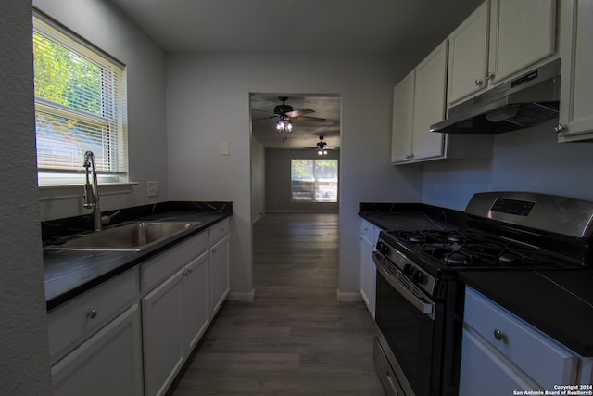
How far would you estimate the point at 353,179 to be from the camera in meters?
2.53

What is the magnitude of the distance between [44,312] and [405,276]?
1.27 m

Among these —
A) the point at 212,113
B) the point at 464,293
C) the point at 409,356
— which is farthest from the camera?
the point at 212,113

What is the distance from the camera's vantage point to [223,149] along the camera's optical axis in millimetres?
2514

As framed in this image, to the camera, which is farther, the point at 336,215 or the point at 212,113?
the point at 336,215

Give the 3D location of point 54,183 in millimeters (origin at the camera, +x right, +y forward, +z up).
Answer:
(-1372, 1408, 84)

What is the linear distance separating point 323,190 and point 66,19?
8825 mm

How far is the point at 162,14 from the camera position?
191cm

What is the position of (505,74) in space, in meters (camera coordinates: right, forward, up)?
(1.00, 1.20, 0.59)

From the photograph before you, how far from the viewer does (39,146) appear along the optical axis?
4.30 feet

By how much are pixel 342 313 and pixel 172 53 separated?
3.02m

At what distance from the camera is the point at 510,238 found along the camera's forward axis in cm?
137

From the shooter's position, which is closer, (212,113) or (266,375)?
(266,375)

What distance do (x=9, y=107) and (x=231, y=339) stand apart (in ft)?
6.50

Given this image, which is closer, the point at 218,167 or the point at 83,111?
the point at 83,111

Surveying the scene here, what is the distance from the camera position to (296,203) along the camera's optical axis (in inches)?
384

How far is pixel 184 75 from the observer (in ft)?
8.13

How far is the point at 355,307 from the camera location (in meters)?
2.45

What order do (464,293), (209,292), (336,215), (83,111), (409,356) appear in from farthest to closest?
1. (336,215)
2. (209,292)
3. (83,111)
4. (409,356)
5. (464,293)

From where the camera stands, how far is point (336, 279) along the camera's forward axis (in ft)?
10.0

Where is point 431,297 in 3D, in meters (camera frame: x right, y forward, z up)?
(0.54, 1.00, -0.40)

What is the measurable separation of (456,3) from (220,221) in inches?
95.8

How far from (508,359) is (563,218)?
0.80 m
